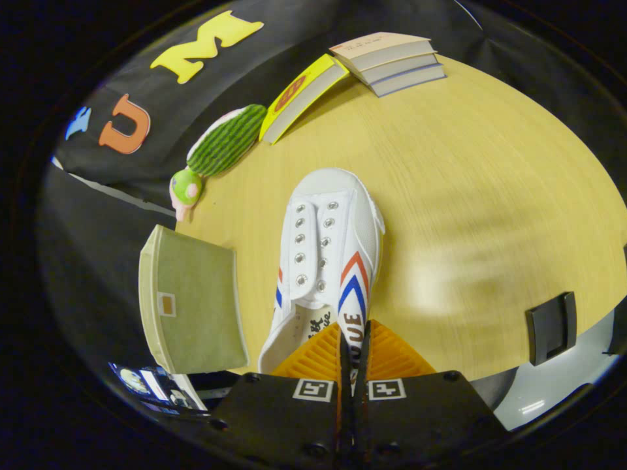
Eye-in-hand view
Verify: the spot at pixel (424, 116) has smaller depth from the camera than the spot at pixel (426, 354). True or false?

False

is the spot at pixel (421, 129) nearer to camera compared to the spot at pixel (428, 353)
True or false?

False

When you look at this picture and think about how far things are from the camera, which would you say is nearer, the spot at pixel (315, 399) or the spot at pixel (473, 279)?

The spot at pixel (315, 399)

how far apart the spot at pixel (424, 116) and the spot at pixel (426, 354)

37.0 cm

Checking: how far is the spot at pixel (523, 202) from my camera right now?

14.2 cm

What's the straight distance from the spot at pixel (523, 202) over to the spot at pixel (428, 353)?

21.7 cm

